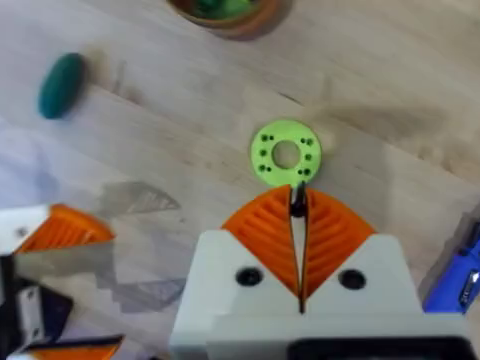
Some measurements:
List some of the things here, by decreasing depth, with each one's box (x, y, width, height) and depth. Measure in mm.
1. green object: [250, 118, 72, 69], 463 mm
2. green object: [38, 53, 48, 66], 445 mm
3. brown wooden bowl: [167, 0, 116, 38], 399 mm

